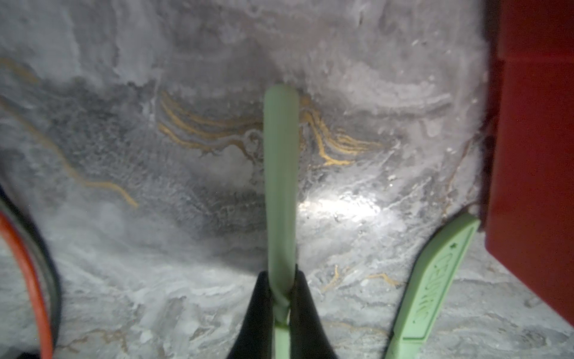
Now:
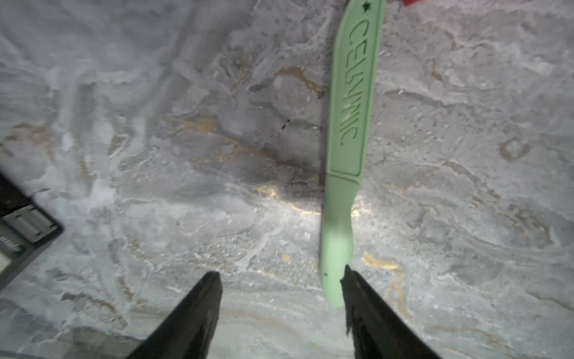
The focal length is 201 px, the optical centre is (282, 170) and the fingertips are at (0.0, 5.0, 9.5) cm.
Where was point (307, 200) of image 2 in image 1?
[373, 346]
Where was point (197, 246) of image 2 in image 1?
out of view
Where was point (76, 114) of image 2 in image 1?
[161, 317]
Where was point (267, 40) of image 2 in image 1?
[361, 259]
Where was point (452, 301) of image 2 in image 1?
out of view
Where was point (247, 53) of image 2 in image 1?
[342, 267]
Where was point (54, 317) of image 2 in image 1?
out of view
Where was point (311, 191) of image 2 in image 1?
[377, 340]
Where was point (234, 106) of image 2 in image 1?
[322, 299]
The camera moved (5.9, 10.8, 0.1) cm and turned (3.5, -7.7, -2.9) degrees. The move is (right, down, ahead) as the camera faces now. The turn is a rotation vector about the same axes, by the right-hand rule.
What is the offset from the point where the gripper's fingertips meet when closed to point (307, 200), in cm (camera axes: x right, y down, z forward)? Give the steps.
Same point in image 1: (373, 346)
Lens distortion: small
Without the rotation = (373, 346) rotated by (-3.5, 7.7, 2.9) degrees = (404, 389)
Parallax in y = 389 - 200 = 189 px
Pixels from centre = 389 - 170 = 219 px
Depth = (focal length × move down - pixels from centre × move ahead) / parallax = (201 × 10.8 - 219 × 0.1) / 189 = (2170.8 - 21.9) / 189 = 2148.9 / 189 = 11.4 cm
Right of the camera = (x - centre x) × depth / focal length = (307 - 282) × 11.4 / 201 = 1.4 cm
Down from the camera = (y - centre y) × depth / focal length = (200 - 170) × 11.4 / 201 = 1.7 cm
Offset = (right, down, depth) - fingertips = (1.4, 1.7, 11.4) - (0.0, 5.0, 9.5) = (1.4, -3.3, 1.9) cm
If I closed now, would that point be between the fingertips? no
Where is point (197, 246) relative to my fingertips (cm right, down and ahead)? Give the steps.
Same point in image 1: out of view, so can't triangulate
Estimated depth ≈ 13.8 cm
Right of the camera ≈ -5.9 cm
Down from the camera ≈ 4.9 cm
Offset = (right, down, depth) - fingertips = (-5.9, 4.9, 13.8) - (0.0, 5.0, 9.5) = (-5.9, -0.1, 4.3) cm
If I closed now, would that point be between the fingertips? no
